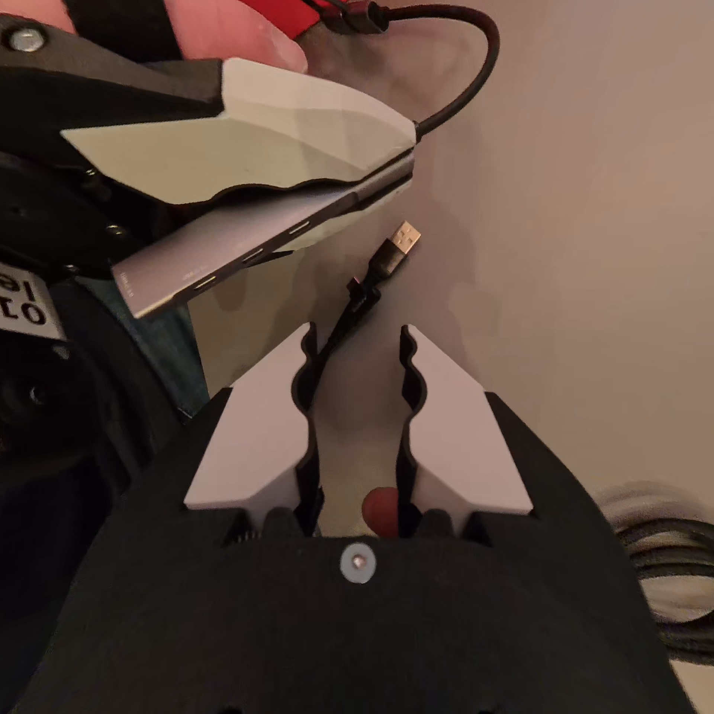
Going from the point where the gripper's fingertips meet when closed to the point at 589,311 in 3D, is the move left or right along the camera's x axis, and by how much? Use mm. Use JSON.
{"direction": "right", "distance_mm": 102}

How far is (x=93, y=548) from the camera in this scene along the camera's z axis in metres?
0.05

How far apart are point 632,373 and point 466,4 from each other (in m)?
0.21

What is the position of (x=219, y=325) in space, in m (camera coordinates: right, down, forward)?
(-0.101, -0.023, 0.220)

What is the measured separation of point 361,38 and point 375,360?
0.20 meters

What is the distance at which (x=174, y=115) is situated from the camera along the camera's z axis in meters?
0.07

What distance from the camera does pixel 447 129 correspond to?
161mm

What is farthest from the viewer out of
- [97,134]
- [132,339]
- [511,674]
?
[132,339]

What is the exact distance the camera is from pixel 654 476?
0.12 m

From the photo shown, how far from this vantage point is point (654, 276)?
0.406ft

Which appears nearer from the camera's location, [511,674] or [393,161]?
[511,674]

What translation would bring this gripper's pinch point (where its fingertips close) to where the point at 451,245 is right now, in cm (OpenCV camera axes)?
(4.9, -4.4, 0.5)

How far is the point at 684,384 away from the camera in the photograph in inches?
4.67

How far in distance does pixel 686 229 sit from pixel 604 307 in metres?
0.04

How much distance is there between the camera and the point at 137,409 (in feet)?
0.82

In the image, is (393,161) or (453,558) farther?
(393,161)

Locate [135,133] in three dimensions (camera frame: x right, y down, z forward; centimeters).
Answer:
(-5.5, -5.5, 7.4)

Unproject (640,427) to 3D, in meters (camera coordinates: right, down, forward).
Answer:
(0.117, 0.029, 0.123)

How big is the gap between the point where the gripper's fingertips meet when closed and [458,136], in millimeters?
115

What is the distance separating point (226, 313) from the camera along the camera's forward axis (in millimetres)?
218

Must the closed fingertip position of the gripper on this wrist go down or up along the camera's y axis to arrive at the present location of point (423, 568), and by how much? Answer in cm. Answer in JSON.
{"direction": "down", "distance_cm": 4.9}

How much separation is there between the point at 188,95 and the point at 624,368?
174mm

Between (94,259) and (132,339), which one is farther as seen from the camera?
(132,339)

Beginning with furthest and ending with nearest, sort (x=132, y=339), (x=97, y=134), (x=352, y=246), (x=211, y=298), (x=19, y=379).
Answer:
1. (x=132, y=339)
2. (x=211, y=298)
3. (x=352, y=246)
4. (x=19, y=379)
5. (x=97, y=134)

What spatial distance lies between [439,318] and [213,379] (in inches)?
6.51

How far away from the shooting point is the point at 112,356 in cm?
26.0

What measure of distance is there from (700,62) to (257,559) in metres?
0.23
